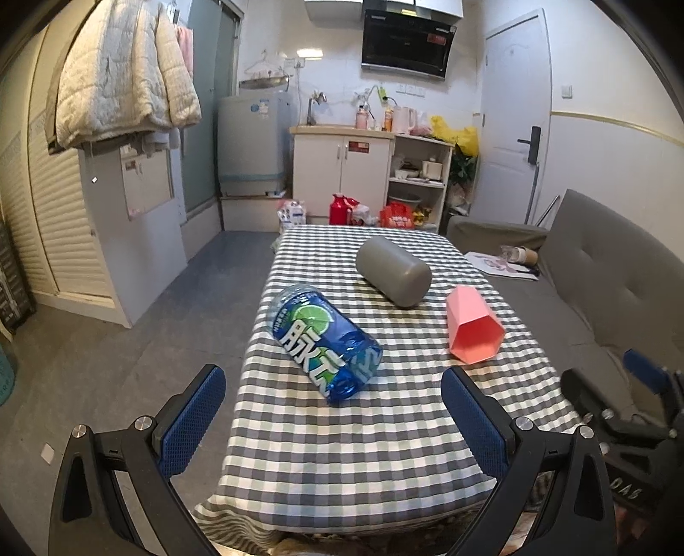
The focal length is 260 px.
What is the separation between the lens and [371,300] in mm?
373

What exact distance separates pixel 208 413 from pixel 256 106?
1.95 metres

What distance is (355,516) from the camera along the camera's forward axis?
5.57 inches

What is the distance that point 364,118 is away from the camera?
65.30 inches

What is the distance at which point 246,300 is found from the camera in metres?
1.22

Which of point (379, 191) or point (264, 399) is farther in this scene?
point (379, 191)

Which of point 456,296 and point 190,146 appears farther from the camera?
point 190,146

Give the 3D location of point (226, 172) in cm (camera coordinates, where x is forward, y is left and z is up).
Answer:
(172.5, 80.1, 91.2)

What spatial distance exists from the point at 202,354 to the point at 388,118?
2.05 metres

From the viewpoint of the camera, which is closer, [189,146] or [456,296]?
[456,296]

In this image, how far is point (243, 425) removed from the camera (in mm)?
202

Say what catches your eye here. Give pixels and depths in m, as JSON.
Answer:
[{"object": "blue cut bottle cup", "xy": [327, 342], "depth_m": 0.211}, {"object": "floor", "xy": [150, 342], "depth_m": 0.915}]

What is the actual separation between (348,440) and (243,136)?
195.2cm

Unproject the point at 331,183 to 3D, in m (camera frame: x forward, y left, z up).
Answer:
(1.842, 0.009, 0.816)

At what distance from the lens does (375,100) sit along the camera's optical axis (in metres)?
1.77

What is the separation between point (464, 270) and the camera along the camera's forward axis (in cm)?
46.9

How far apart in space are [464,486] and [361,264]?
31.8cm

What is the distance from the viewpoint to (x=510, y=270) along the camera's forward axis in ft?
3.10
